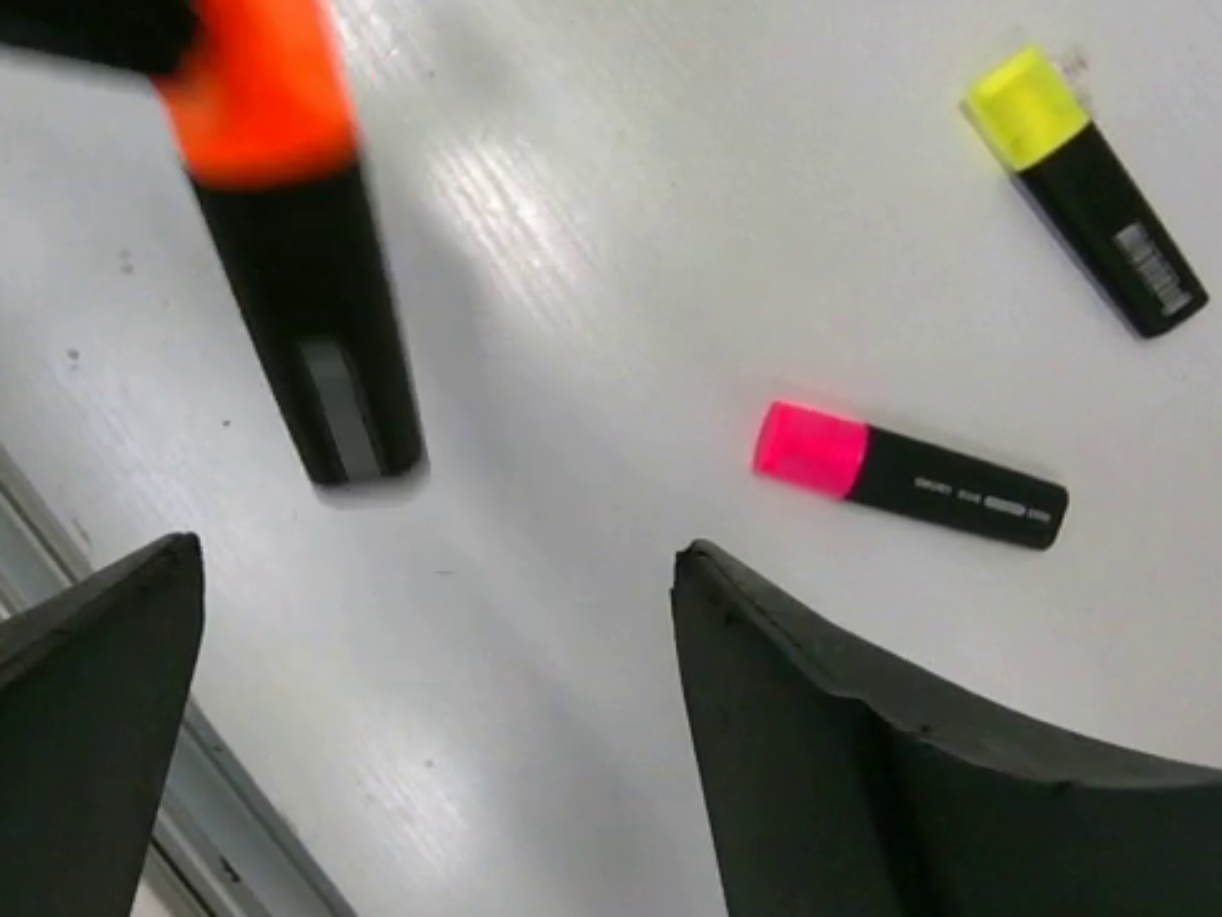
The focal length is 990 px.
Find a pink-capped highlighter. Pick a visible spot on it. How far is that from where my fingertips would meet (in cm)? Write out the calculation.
Where the fingertips would meet: at (434, 560), depth: about 14.9 cm
Pink-capped highlighter: at (847, 459), depth: about 33.2 cm
Ahead = object depth - fingertip depth = 33.2 - 14.9 = 18.3 cm
Right of the fingertips: about 13.3 cm
Down from the fingertips: about -1.0 cm
Distance = sqrt(ahead^2 + right^2 + down^2) = sqrt(18.3^2 + 13.3^2 + (-1.0)^2) = 22.6 cm
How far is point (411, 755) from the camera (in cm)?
37.1
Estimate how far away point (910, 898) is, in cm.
6.9
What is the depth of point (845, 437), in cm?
33.2
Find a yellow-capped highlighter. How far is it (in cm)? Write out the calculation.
Location: (1027, 113)
Opposite edges: (997, 68), (1171, 326)
Size in pixels = sqrt((1171 - 997)^2 + (326 - 68)^2) = 311 px
Actual size: about 10.4 cm
Depth = focal length * actual size / size in pixels = 990 * 10.4 / 311 = 33.1 cm
